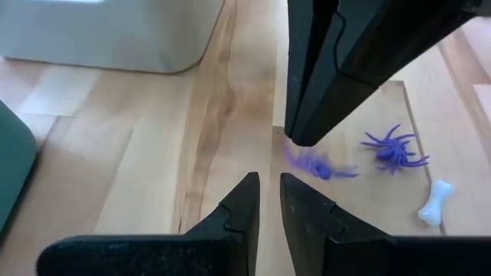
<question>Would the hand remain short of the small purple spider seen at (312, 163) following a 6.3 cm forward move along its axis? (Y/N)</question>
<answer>N</answer>
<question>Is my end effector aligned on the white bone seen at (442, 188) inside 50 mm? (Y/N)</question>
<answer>N</answer>
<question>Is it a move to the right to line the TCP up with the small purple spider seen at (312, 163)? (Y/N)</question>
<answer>Y</answer>
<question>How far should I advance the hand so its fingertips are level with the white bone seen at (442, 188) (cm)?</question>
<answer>1.5</answer>
